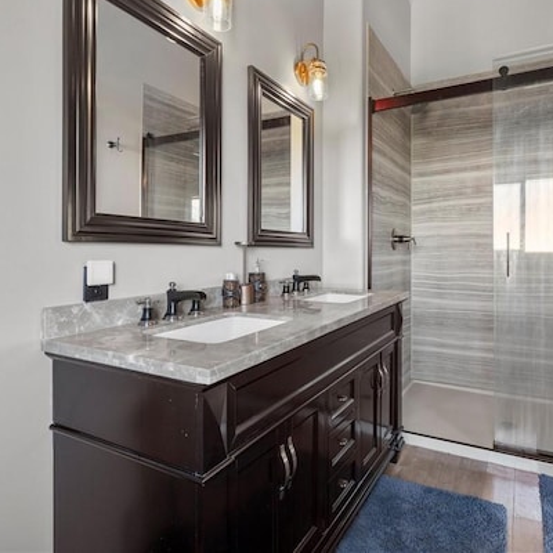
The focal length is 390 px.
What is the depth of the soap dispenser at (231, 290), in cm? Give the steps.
Edge pixels: (231, 272), (231, 308)
True span: about 14.9 cm
Apparent span = 308 - 272 = 36 px
Distance from the camera = focal length * true span / apparent span = 390 * 14.9 / 36 = 161.4 cm
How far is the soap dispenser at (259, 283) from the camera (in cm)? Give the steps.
Edge pixels: (257, 259), (264, 301)
True span: about 19.7 cm
Apparent span = sqrt((264 - 257)^2 + (301 - 259)^2) = 43 px
Distance from the camera = focal length * true span / apparent span = 390 * 19.7 / 43 = 178.7 cm
